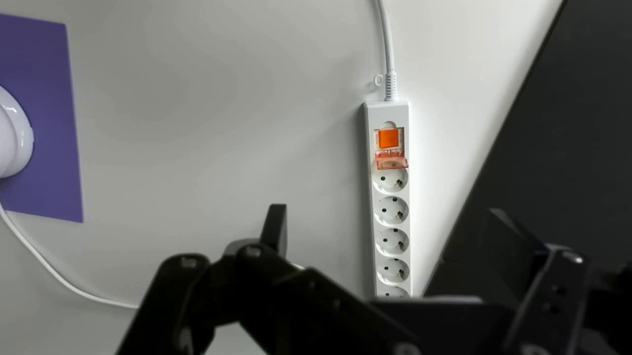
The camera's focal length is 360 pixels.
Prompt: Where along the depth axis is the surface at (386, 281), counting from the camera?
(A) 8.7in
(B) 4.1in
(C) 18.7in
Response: C

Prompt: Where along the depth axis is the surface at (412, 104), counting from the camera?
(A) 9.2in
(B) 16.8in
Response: B

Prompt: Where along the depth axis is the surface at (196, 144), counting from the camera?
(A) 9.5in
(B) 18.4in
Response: B

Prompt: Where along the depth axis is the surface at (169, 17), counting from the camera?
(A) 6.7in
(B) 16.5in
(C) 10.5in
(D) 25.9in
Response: B

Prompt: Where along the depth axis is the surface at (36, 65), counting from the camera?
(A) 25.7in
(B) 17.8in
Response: B

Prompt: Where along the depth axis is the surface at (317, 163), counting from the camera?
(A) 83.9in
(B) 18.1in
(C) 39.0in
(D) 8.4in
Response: B

